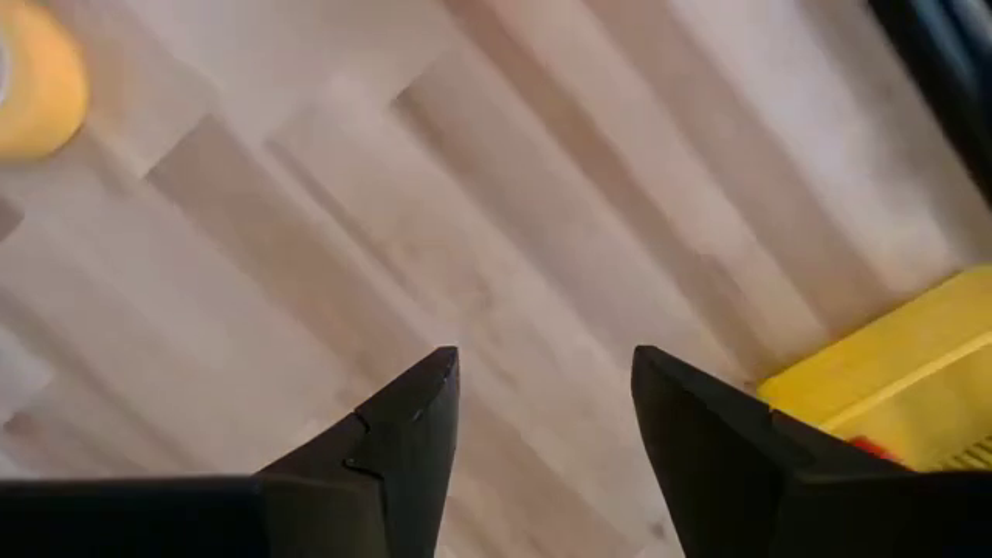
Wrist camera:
Looking at the image, how far left or right of the fingertips is the yellow basket @ <899, 386>? Answer: Looks like 14.2 cm to the right.
For this image, determine the depth of the yellow basket @ <899, 386>. Answer: Estimated at 19.5 cm.
vertical offset, wrist-cam image, gripper line to the yellow basket @ <899, 386> Answer: Just 5.2 cm down.
